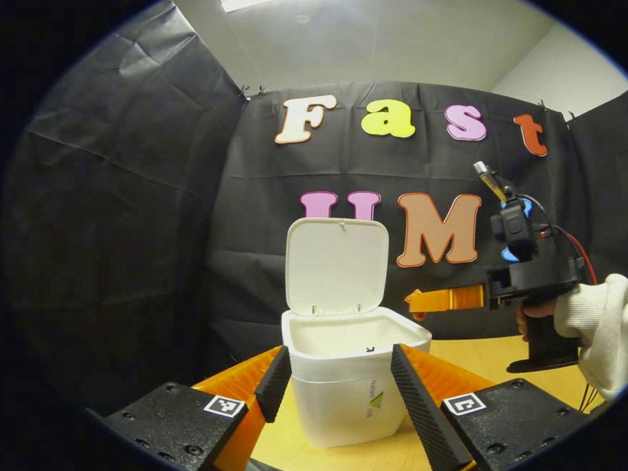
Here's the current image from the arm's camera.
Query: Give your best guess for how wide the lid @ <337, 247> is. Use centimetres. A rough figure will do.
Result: 18
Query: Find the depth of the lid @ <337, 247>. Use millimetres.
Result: 390
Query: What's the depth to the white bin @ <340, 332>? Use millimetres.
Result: 396
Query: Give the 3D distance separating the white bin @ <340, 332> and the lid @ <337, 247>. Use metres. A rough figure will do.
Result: 0.18
